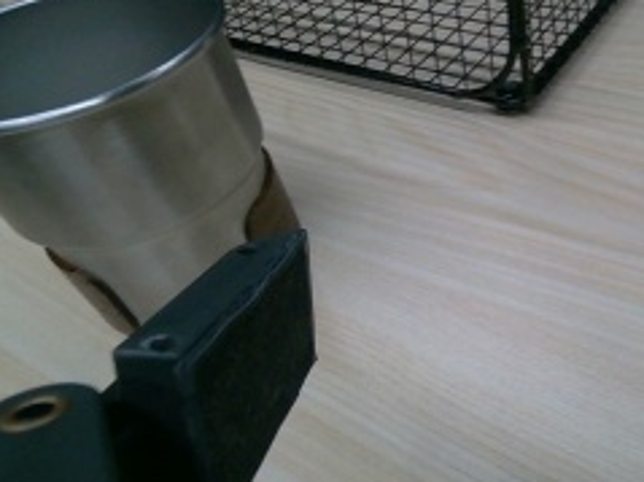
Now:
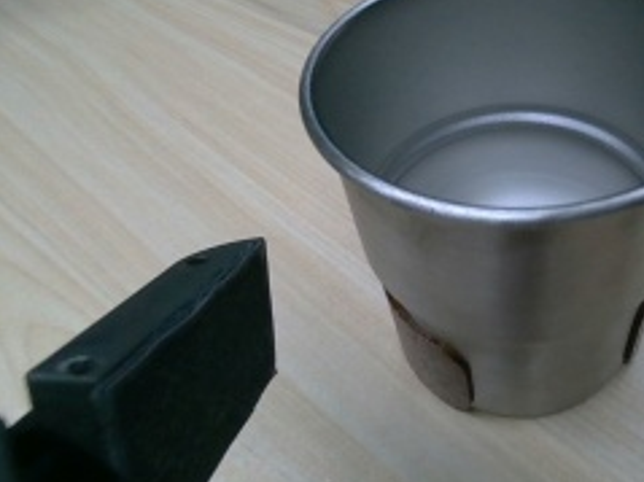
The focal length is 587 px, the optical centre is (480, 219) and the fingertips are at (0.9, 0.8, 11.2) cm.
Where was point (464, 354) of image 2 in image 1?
[96, 276]
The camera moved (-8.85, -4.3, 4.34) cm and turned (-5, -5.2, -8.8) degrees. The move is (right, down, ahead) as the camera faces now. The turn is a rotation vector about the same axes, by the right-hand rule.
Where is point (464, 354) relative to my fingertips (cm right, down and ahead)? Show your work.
In image 1: (96, 276)
Lens distortion: small
Without the rotation = (96, 276) rotated by (5, 5.2, 8.8) degrees = (168, 171)
Disparity in x = 168 − 464 = -296 px
Pixels from centre = 168 − 480 = -312 px
Depth = (focal length × move right − pixels from centre × move ahead) / disparity = (587 × (-8.85) − (-312) × 4.34) / (-296) = (-5194.95 − (-1354.08)) / (-296) = -3840.87 / (-296) = 13.0 cm
Right of the camera = (x − centre x) × depth / focal length = (464 − 480) × 13.0 / 587 = -0.4 cm
Down from the camera = (y − centre y) × depth / focal length = (354 − 219) × 13.0 / 587 = 3.0 cm
From the fingertips = (right, down, depth) − fingertips = (-0.4, 3.0, 13.0) − (0.9, 0.8, 11.2) = (-1.3, 2.2, 1.8) cm
Between the fingers? no
